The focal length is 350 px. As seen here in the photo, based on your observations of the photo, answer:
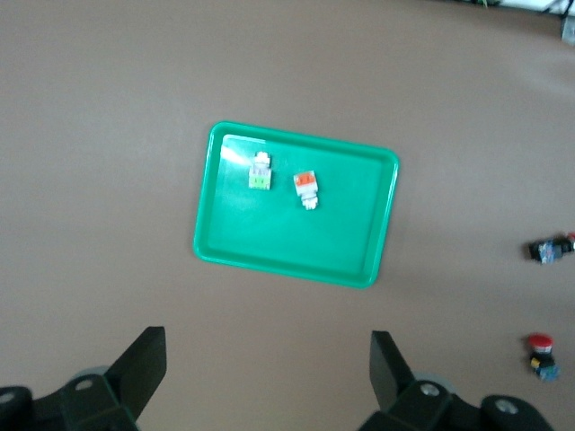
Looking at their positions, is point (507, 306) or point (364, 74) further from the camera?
point (507, 306)

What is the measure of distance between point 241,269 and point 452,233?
1.312 feet

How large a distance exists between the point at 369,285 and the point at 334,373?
0.20 meters

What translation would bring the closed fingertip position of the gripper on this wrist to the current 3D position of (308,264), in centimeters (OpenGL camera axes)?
(4.4, -2.2, -48.9)

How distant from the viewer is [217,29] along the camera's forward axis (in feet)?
2.01

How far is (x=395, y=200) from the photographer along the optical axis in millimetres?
640

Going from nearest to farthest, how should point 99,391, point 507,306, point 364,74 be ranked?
point 99,391
point 364,74
point 507,306

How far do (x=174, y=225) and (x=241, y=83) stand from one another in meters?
0.29

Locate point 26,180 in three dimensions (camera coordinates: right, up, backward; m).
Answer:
(-0.492, 0.073, -0.643)

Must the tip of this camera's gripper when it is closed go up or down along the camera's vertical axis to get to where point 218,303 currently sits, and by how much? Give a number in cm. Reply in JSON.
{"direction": "down", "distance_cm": 9.8}

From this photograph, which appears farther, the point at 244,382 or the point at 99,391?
the point at 244,382

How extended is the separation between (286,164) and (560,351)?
63.7 centimetres

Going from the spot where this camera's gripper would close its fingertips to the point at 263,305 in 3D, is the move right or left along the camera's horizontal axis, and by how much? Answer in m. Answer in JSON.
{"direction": "left", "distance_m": 0.040}

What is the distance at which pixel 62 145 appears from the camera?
0.64 metres

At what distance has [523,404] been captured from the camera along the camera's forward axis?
9.6 centimetres

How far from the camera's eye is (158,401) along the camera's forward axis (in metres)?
0.69

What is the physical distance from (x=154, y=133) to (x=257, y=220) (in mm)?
246

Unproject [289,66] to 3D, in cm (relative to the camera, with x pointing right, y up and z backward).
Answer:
(-0.1, 27.1, -61.7)

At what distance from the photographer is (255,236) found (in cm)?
65.0

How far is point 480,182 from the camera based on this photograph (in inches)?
24.96

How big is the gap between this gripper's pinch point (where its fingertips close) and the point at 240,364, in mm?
564

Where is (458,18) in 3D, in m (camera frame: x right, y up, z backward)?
(0.295, 0.352, -0.605)

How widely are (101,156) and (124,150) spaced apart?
0.05 metres

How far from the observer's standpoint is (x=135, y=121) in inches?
24.81

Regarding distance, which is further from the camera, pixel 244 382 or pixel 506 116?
pixel 244 382

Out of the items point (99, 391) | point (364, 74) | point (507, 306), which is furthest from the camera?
point (507, 306)

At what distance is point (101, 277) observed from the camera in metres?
0.66
